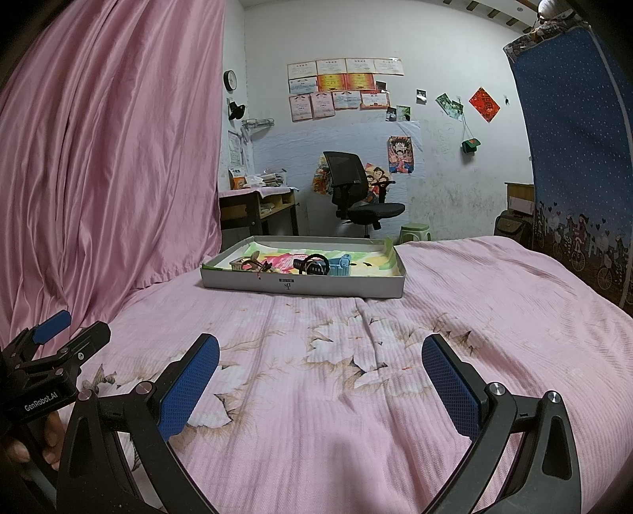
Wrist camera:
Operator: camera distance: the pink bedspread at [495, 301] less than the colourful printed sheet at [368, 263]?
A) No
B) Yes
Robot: B
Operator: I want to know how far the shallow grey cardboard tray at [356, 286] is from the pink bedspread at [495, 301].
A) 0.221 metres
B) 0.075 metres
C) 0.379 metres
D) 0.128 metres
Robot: A
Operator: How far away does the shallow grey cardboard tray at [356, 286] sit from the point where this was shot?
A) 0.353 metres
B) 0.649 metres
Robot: A
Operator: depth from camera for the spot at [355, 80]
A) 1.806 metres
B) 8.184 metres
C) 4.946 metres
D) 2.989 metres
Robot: A
